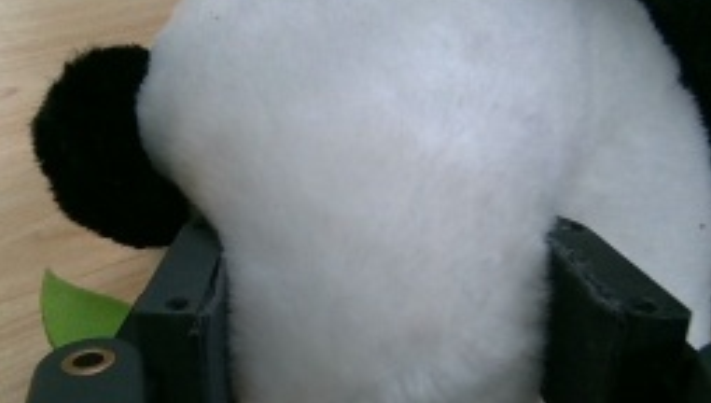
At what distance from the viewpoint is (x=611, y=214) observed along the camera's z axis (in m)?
0.111

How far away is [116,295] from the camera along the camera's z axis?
0.519ft

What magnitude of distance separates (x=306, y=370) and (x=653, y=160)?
0.073 metres

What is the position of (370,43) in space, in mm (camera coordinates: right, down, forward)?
(2, -24, 94)

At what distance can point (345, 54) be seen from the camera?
9.4 cm

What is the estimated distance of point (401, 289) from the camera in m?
0.092

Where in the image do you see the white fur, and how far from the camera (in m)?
(426, 124), 0.092 m

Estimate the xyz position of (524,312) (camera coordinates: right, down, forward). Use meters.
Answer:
(0.024, 0.016, 0.087)

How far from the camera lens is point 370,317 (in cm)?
9.2

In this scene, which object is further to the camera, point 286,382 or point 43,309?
point 43,309

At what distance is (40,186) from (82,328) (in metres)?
0.054

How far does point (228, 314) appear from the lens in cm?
8.3

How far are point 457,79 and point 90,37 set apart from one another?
17.9 cm

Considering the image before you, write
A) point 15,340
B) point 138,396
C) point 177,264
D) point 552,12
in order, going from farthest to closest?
point 15,340 > point 552,12 > point 177,264 > point 138,396

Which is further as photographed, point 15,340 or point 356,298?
point 15,340

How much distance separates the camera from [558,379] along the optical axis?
0.086 m

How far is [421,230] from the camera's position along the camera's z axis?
0.092m

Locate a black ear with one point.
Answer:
(99,144)
